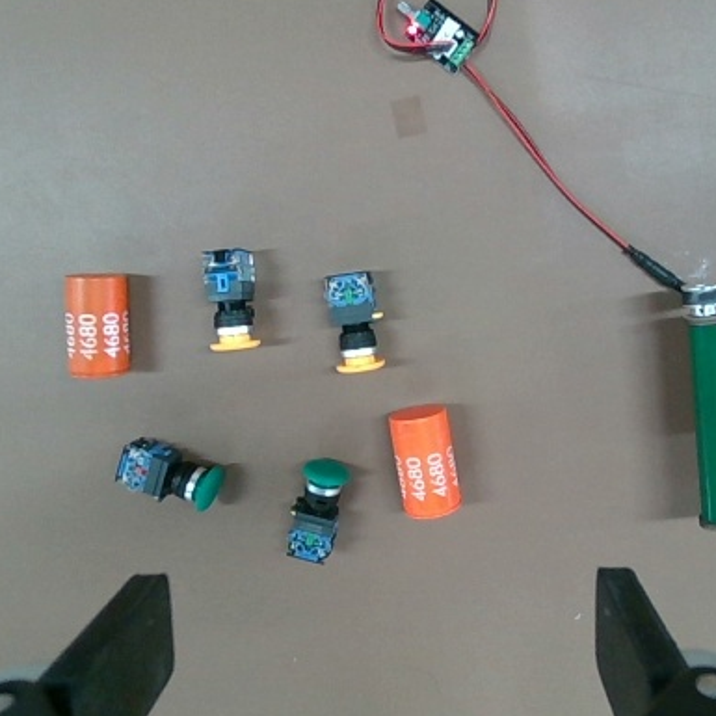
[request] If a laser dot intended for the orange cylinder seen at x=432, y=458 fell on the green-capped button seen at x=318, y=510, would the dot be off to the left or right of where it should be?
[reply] left
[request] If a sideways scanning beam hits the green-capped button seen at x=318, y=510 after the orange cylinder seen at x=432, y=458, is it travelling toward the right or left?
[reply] left
